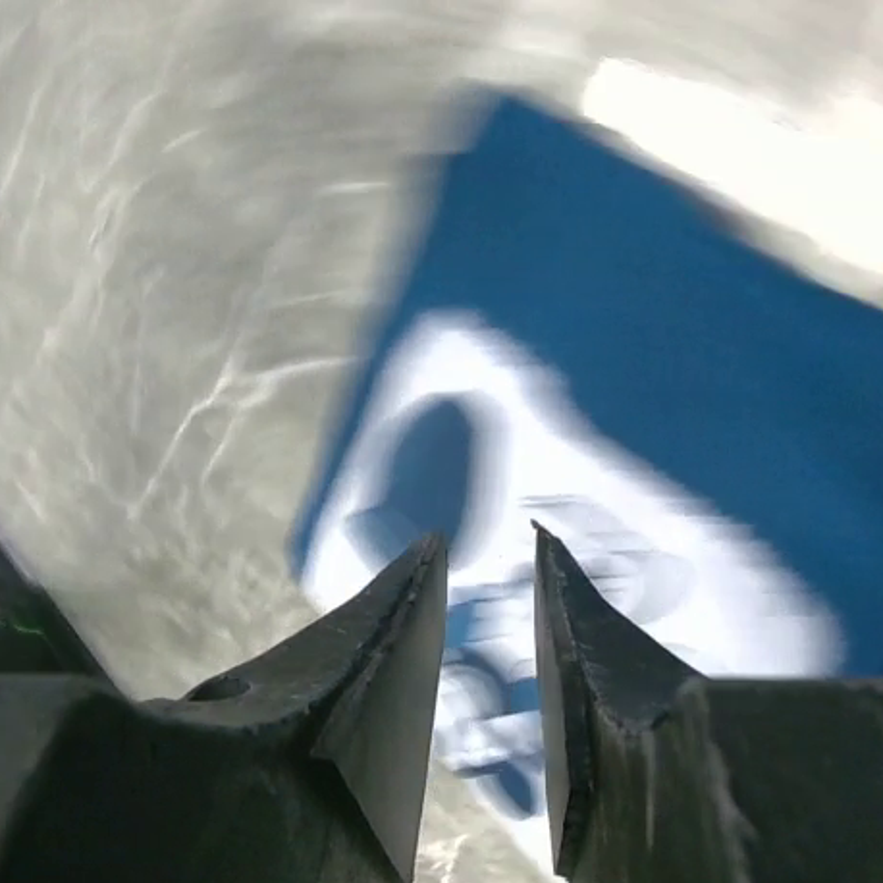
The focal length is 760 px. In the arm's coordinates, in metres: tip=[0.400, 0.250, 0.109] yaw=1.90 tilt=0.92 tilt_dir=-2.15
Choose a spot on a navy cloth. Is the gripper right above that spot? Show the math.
Navy cloth: at (831, 423)
Where the gripper would land: (705, 472)
Error right in the image ≈ 0.034 m
Error up in the image ≈ 0.017 m
Image right, in the arm's axes = (cos(yaw), sin(yaw)) = (cos(1.90), sin(1.90)) = (-0.323, 0.946)
Image up, in the arm's axes = (-sin(yaw), cos(yaw)) = (-0.946, -0.323)
Move = error right × image right + error up × image up = 0.034 × (-0.323, 0.946) + 0.017 × (-0.946, -0.323) = (-0.027, 0.027) m
New position = tip + move = (0.400, 0.250) + (-0.027, 0.027) = (0.373, 0.277) m
Distance to move = √((-0.027)² + 0.027²) = 0.038 m
Lined up (within 0.02 m)? 0.038 ≥ 0.02, so no
